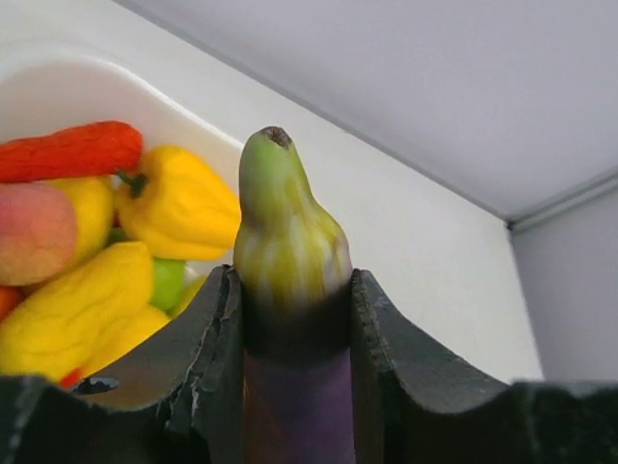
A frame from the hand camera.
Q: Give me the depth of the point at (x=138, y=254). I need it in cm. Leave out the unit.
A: 36.0
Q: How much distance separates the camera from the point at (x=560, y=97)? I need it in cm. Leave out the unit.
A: 74.1
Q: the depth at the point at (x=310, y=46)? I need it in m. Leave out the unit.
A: 0.644
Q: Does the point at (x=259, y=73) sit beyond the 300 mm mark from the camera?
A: yes
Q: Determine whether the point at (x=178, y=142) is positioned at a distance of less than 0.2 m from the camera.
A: no
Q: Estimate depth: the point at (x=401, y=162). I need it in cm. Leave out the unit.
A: 83.9
